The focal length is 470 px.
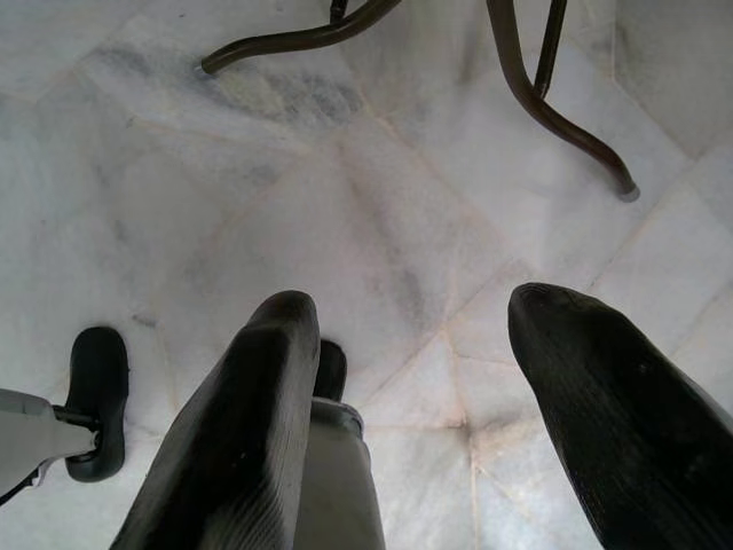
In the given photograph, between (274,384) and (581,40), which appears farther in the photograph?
(581,40)

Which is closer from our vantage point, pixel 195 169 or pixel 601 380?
pixel 601 380

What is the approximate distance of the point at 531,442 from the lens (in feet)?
2.077

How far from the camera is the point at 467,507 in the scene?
62.3 cm

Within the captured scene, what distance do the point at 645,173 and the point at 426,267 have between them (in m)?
0.353

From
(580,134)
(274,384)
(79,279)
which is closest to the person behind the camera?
(274,384)

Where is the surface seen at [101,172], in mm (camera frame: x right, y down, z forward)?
(-367, -135, 635)

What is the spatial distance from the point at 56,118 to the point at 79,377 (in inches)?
14.10

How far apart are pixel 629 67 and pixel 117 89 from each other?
745 mm

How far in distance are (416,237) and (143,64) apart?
0.456 m

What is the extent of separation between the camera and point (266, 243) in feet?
2.083

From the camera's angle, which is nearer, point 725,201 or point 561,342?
point 561,342

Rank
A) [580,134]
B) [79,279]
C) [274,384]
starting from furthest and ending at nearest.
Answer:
[79,279] → [580,134] → [274,384]

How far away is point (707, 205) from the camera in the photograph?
0.674 m

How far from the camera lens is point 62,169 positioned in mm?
634

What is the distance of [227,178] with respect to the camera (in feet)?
2.099

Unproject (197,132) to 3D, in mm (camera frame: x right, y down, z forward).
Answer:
(-237, -193, 644)

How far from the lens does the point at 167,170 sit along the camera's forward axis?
0.638 metres

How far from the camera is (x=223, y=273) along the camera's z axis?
62.9 centimetres

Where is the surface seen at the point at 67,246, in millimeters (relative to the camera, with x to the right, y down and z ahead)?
(-408, -32, 624)

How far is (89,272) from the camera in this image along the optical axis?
0.622 m

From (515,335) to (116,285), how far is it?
641 mm

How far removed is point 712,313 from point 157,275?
786mm
